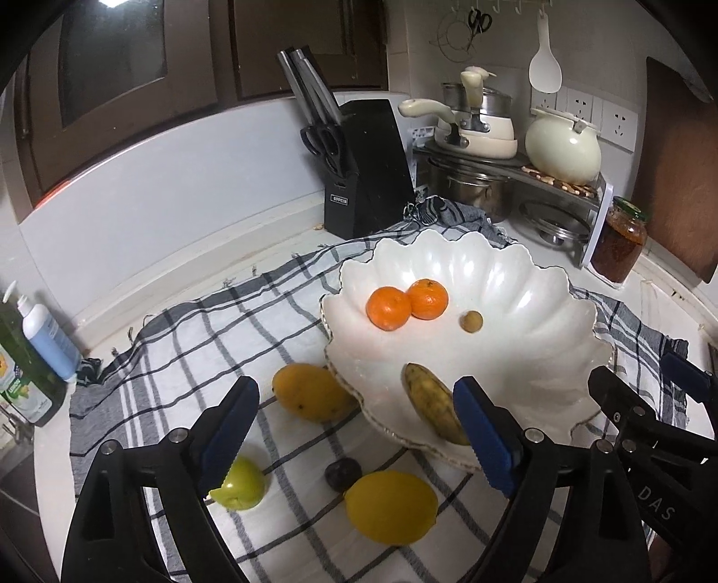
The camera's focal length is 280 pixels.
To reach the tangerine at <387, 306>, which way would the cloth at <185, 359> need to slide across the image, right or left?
right
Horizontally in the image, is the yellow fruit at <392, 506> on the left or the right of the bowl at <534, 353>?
left
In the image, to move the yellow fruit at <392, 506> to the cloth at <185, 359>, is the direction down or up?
up
